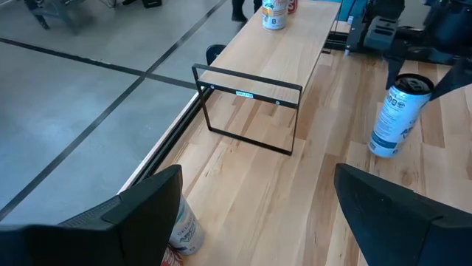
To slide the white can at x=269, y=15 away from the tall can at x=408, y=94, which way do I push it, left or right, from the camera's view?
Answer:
left
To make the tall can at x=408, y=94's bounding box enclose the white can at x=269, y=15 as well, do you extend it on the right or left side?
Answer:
left
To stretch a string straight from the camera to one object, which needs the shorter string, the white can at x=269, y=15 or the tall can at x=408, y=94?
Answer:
the tall can
